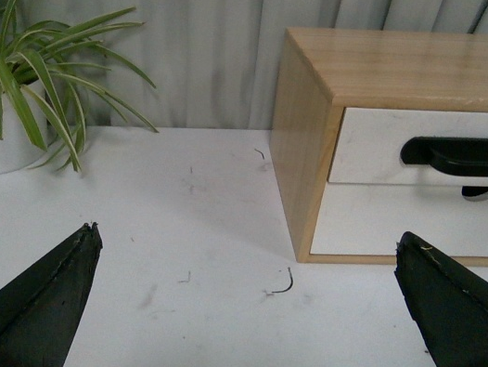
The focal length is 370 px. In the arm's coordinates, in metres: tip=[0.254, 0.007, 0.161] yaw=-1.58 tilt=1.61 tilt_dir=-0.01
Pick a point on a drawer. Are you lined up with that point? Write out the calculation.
Drawer: pixel (366, 145)
Going straight down, the gripper lands: below the picture
Error right in the picture ≈ 0.138 m
Error up in the picture ≈ 0.220 m
Picture right, in the arm's axes = (cos(yaw), sin(yaw)) = (cos(-1.58), sin(-1.58)) = (-0.009, -1.000)
Picture up, in the arm's axes = (-sin(yaw), cos(yaw)) = (1.000, -0.009)
Move = error right × picture right + error up × picture up = 0.138 × (-0.009, -1.000) + 0.220 × (1.000, -0.009) = (0.219, -0.140) m
New position = tip + move = (0.254, 0.007) + (0.219, -0.140) = (0.473, -0.133) m
Length of the move = √(0.219² + (-0.140)²) = 0.260 m
Lined up (within 0.02 m)? 0.260 ≥ 0.02, so no
